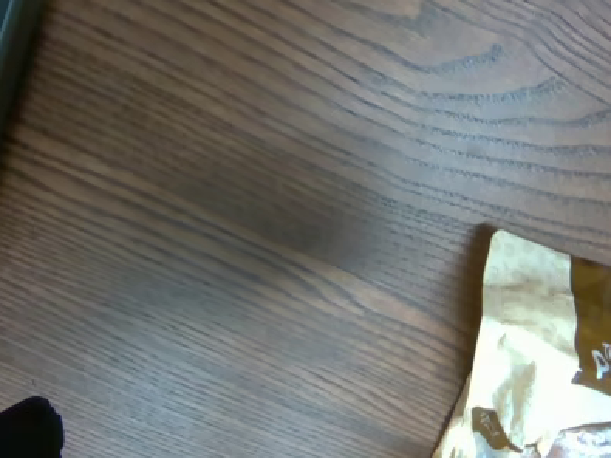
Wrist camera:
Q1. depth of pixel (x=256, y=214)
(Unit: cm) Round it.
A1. About 23 centimeters.

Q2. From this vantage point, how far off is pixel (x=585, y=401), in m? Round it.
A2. About 0.21 meters.

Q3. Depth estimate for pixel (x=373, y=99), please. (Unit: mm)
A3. About 222 millimeters.

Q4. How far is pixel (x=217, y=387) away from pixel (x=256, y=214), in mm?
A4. About 92 millimeters.

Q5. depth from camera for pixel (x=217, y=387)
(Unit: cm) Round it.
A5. About 26 centimeters.

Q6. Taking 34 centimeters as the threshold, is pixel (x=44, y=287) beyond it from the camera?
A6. Nope.

